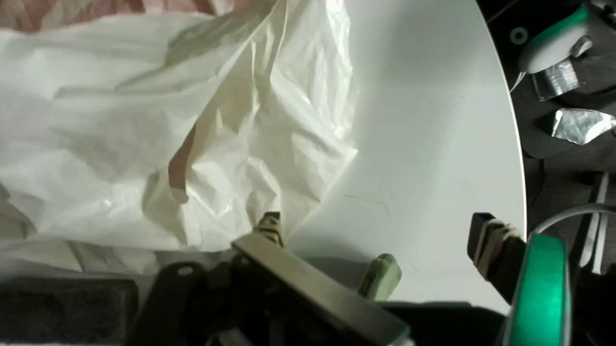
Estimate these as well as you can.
I'd like the distance from the camera to the surface at [494, 291]. (in millimeters) Tell me briefly.
=> Depth: 292mm.
Which is closer: the surface at [468, 114], the surface at [344, 296]? Tell me briefly.
=> Should be the surface at [344, 296].
From where the camera sits, does the surface at [325, 294] lie nearer than the surface at [317, 111]?
=> yes
